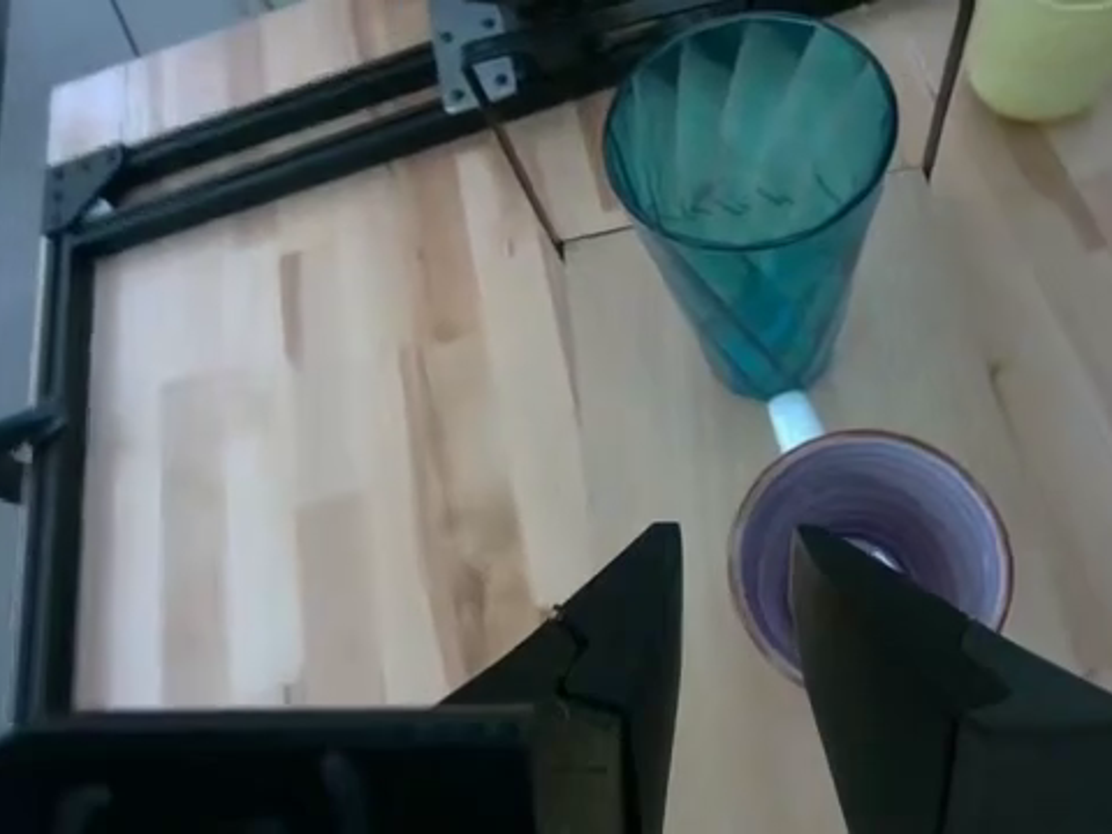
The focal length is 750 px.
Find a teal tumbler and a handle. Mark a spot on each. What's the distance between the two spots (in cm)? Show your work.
Teal tumbler: pixel (751, 119), depth: about 27.5 cm
Handle: pixel (793, 415), depth: about 27.5 cm
Difference in the image plane: about 11.0 cm
Depth difference = 27.5 - 27.5 = 0.0 cm
Straight-line distance = sqrt(difference in the image plane^2 + depth difference^2) = sqrt(11.0^2 + 0.0^2) = 11.0 cm
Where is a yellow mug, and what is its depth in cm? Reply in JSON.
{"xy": [1045, 47], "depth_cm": 39.2}
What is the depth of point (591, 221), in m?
0.480
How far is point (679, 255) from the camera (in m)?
0.230
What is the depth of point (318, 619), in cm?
41.6
